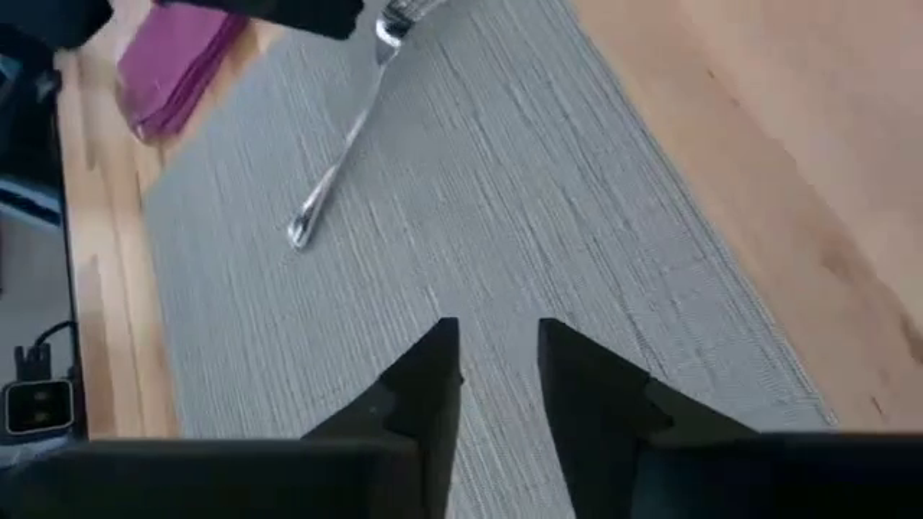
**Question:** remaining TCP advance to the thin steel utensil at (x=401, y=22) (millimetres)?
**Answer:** The thin steel utensil at (x=401, y=22): 194 millimetres.

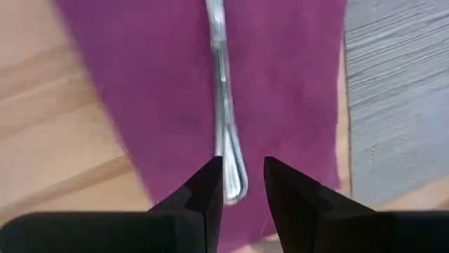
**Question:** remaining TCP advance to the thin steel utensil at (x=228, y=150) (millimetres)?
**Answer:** The thin steel utensil at (x=228, y=150): 27 millimetres.

